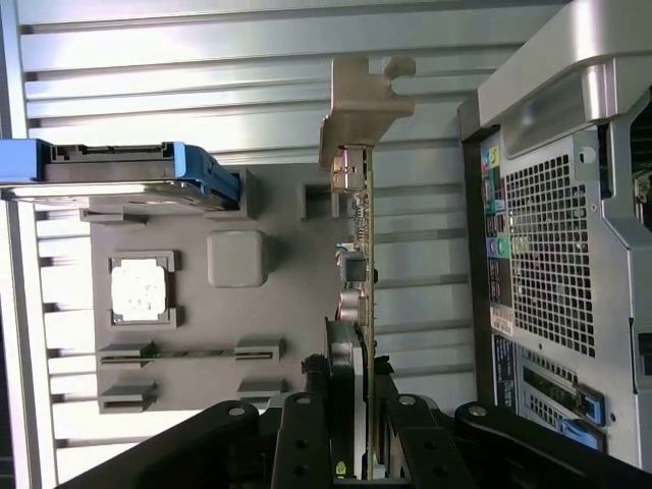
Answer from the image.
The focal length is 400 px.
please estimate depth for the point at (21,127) Roughly 13.6 inches.
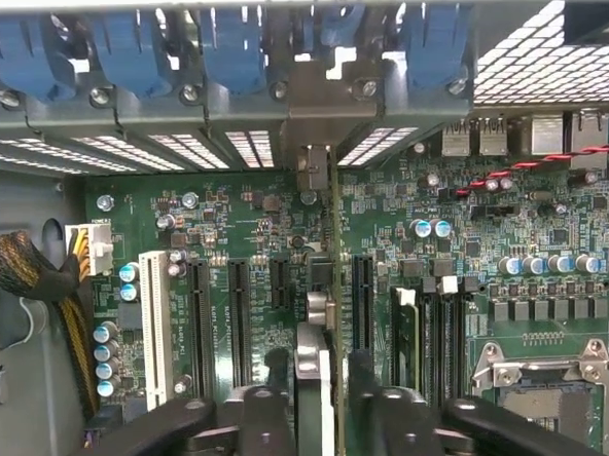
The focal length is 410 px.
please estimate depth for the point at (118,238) Roughly 7.8 inches.
